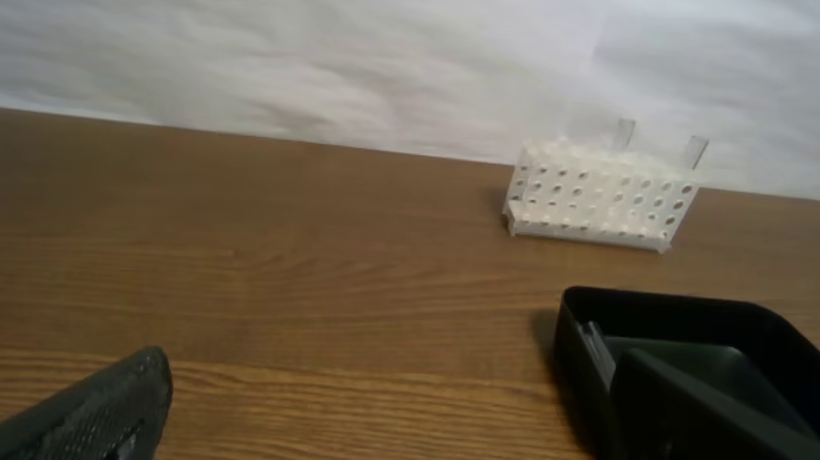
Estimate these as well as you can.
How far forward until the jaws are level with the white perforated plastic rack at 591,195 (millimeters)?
approx. 356 mm

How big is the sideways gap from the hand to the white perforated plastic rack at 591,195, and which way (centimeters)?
right by 19.7 cm

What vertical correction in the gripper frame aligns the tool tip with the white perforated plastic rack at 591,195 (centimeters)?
down by 11.7 cm

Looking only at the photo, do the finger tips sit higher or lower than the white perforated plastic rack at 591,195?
lower

